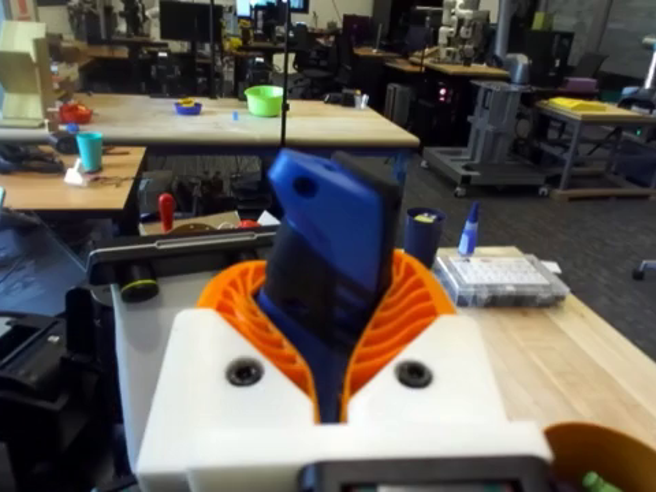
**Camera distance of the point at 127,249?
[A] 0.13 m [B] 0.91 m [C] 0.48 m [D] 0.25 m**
D

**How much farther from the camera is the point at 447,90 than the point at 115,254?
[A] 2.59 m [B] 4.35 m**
B

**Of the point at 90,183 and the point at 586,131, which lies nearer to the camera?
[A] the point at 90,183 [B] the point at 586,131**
A

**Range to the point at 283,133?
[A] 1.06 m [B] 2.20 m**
B

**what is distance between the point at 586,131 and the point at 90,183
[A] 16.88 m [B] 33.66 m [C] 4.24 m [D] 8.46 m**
C

